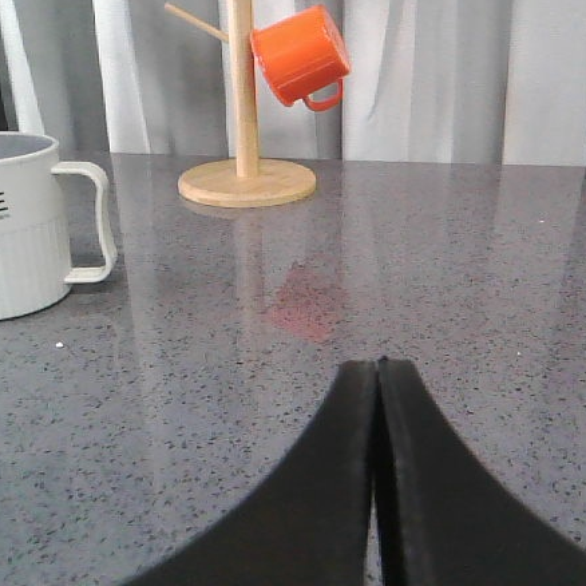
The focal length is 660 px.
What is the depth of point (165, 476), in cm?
27.7
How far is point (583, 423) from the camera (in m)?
0.315
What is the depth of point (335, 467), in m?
0.078
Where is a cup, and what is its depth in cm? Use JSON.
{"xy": [11, 225], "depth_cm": 37.8}
